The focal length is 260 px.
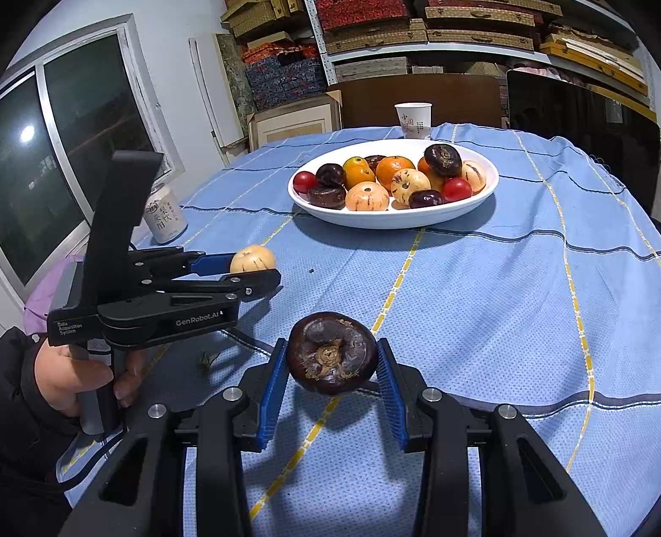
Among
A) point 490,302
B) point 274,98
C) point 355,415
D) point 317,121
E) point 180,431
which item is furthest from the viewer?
point 274,98

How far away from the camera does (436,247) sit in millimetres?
216

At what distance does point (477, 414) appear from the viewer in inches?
2.62

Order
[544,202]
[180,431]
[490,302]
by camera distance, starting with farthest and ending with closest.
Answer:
[544,202], [490,302], [180,431]

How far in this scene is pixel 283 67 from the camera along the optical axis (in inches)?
48.99

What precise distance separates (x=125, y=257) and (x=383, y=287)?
0.17m

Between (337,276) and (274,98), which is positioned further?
(274,98)

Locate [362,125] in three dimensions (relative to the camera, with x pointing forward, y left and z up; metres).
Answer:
(1.230, -0.164, 0.759)

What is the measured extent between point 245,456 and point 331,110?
145.1 cm

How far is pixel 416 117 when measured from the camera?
0.41 m

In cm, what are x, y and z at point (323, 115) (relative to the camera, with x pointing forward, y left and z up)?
(123.9, 4.0, 83.2)

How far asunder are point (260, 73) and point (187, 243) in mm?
1602

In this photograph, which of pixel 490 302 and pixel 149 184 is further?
pixel 490 302

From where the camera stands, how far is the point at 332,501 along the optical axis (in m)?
0.09

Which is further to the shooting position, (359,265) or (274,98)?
(274,98)

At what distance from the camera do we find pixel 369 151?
384 millimetres

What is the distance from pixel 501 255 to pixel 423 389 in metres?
0.17

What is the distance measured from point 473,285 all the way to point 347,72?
144.1 cm

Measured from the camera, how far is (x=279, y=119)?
1.35 meters

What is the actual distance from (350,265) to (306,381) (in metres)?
0.14

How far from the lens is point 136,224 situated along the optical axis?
0.10 meters

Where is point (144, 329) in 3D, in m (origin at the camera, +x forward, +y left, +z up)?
(0.103, 0.092, -0.029)

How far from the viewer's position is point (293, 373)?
0.343 feet
